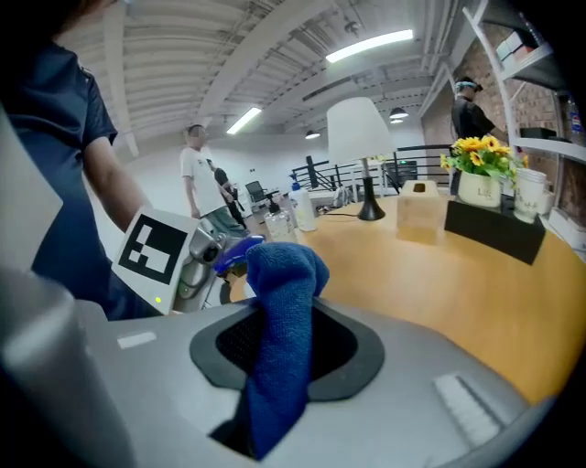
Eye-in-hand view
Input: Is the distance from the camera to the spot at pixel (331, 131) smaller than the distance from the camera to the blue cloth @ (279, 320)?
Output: no
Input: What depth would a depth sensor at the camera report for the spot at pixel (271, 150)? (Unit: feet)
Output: 14.4
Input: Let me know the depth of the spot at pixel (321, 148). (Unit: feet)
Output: 15.3
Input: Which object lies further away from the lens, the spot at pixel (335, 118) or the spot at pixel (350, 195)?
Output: spot at pixel (350, 195)
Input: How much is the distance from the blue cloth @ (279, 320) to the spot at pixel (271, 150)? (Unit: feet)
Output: 17.1
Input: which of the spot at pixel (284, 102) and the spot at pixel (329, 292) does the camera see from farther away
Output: spot at pixel (284, 102)
